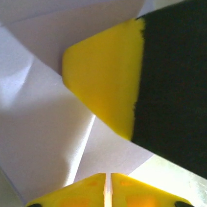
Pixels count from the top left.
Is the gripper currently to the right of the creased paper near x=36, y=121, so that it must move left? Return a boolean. True
